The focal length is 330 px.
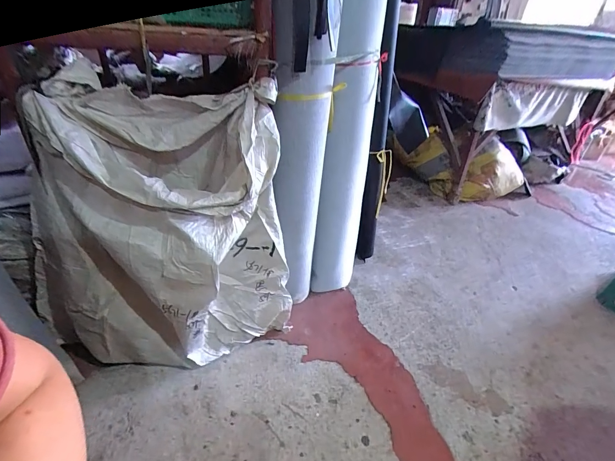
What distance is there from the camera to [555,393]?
119.8cm

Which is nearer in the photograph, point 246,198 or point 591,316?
point 246,198

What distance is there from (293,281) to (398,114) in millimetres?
943

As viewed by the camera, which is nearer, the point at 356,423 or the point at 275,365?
the point at 356,423

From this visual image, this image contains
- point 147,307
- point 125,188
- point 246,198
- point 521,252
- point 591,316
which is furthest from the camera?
point 521,252

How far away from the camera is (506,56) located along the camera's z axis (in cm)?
208.9

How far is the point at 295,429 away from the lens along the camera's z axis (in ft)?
3.35

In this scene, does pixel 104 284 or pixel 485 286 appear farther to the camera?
pixel 485 286

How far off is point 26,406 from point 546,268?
7.305ft

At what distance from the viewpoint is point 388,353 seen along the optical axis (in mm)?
1285

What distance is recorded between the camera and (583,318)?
156.5 cm

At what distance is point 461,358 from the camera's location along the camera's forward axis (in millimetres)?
1283

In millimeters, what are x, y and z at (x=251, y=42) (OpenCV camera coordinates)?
(-162, -546, 967)

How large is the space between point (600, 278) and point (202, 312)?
6.813 feet

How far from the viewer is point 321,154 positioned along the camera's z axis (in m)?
1.16

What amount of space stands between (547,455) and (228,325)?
1.08 meters

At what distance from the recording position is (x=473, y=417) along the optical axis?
43.20 inches

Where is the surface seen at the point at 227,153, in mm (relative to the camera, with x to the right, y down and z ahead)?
(-245, -237, 1019)

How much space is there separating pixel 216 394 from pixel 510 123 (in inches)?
100.64

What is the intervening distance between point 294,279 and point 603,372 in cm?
126.6

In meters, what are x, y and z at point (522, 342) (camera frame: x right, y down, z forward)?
(0.902, 0.469, 1.394)

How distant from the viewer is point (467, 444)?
1.02 m

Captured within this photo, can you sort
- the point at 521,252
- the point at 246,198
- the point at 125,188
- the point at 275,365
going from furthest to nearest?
the point at 521,252
the point at 275,365
the point at 246,198
the point at 125,188
